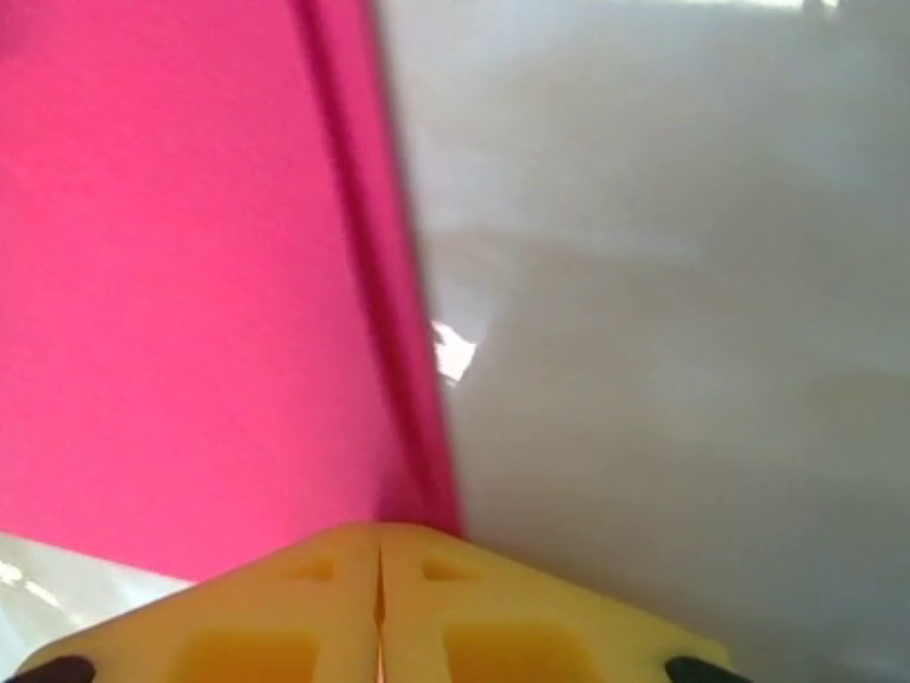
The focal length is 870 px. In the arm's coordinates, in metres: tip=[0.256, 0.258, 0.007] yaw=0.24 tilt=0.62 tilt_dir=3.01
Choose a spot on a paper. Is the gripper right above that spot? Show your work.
Paper: pixel (137, 208)
Where the gripper would land: (387, 565)
Error right in the image ≈ -0.033 m
Error up in the image ≈ 0.037 m
Image right, in the arm's axes = (cos(yaw), sin(yaw)) = (cos(0.24), sin(0.24)) = (0.971, 0.238)
Image up, in the arm's axes = (-sin(yaw), cos(yaw)) = (-0.238, 0.971)
Move = error right × image right + error up × image up = -0.033 × (0.971, 0.238) + 0.037 × (-0.238, 0.971) = (-0.041, 0.028) m
New position = tip + move = (0.256, 0.258) + (-0.041, 0.028) = (0.215, 0.286) m
Length of the move = √((-0.041)² + 0.028²) = 0.050 m
Lined up (within 0.02 m)? 0.050 ≥ 0.02, so no
